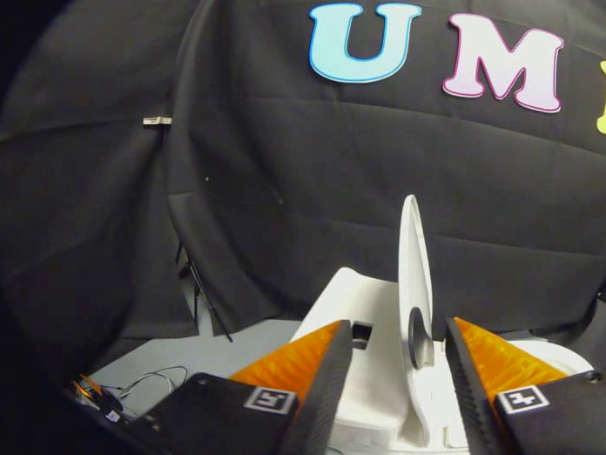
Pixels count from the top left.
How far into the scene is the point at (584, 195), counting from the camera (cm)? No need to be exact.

54 cm.

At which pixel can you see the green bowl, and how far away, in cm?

Not found.

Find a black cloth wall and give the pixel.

(274, 172)

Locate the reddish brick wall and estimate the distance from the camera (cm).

Not in this picture.

